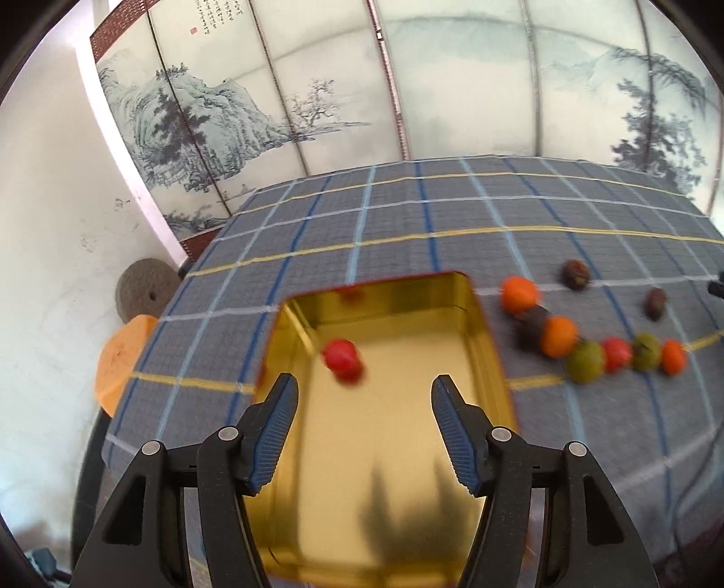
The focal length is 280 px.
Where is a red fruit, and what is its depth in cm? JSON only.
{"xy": [343, 360], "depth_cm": 22.8}
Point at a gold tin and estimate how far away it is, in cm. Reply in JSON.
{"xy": [488, 344], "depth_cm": 18.8}
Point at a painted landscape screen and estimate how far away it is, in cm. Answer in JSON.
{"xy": [316, 91], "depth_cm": 80.0}
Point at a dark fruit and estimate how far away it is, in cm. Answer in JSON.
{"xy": [532, 326], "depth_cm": 19.8}
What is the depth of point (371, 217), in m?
0.428
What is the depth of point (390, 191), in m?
0.486
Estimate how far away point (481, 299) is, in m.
0.270
